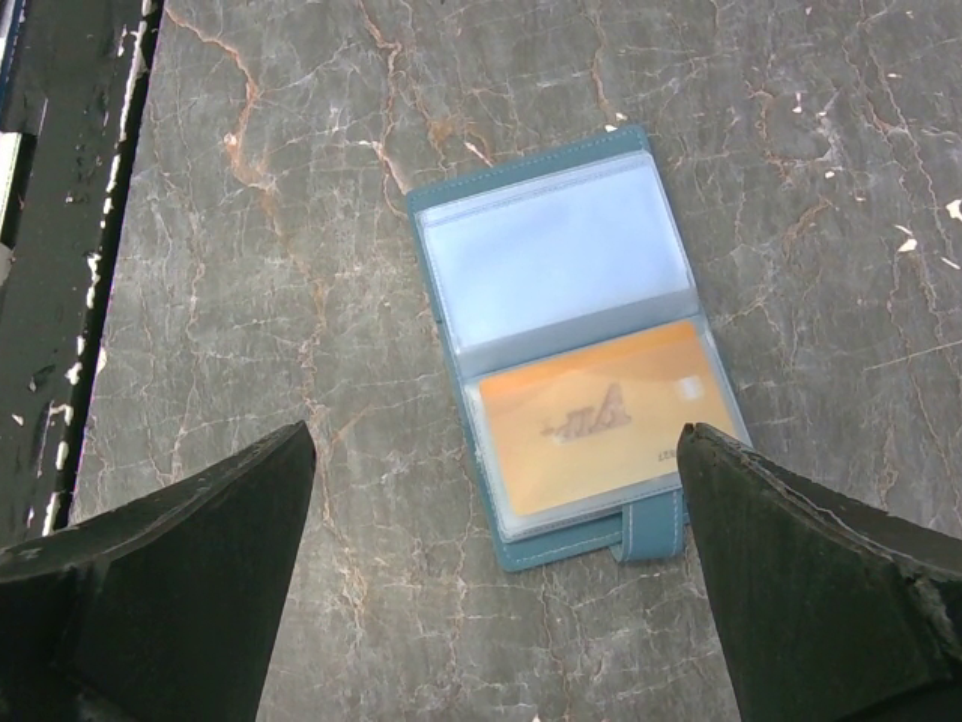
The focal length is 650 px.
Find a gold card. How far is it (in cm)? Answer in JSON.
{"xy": [589, 412], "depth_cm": 24.2}
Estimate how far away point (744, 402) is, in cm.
25.3
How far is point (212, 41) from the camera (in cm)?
29.3
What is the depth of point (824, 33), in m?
0.277
